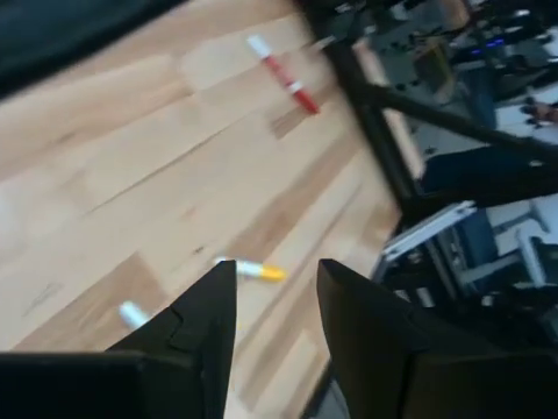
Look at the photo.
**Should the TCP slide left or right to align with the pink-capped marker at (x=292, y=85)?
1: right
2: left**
1: right

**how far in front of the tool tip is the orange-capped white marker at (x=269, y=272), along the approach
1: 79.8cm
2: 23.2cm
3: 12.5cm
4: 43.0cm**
2: 23.2cm

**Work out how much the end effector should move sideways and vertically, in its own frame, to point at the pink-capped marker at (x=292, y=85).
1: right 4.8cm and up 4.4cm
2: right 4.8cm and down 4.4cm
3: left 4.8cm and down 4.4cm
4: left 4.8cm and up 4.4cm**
1: right 4.8cm and up 4.4cm

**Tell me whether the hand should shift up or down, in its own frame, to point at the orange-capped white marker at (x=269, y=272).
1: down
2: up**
1: down

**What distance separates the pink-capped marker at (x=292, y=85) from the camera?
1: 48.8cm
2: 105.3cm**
1: 48.8cm

